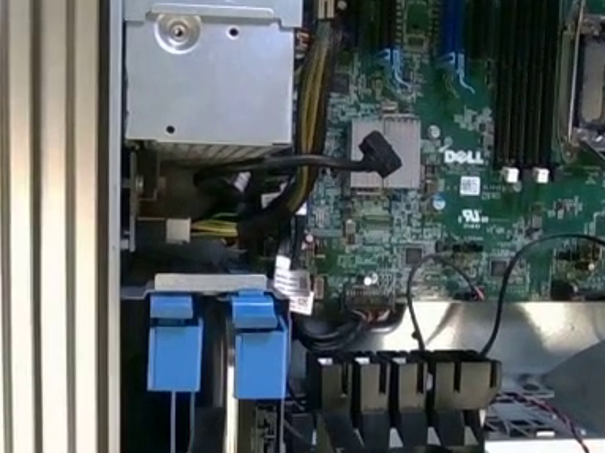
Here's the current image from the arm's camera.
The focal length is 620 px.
Find the real distance, not the image one, between the surface at (147, 24) and the surface at (533, 283). Answer in centimetres. No need to be exact.
31 centimetres

Find the real distance, not the image one, between the surface at (515, 314) and the surface at (237, 439). Answer in centimetres. No need to be exact.
25 centimetres

Find the real distance, not the image one, between the surface at (305, 68) and the surface at (469, 265). Answer in centimetres. No need to be exact.
19 centimetres

Find the depth of the surface at (147, 24). Answer in centimetres. No need to be exact.
22 centimetres

Has the surface at (305, 68) got more than 19 centimetres of space between it and the camera? (Y/N)
Y

the surface at (515, 314) or the surface at (207, 150) nearer to camera
the surface at (207, 150)

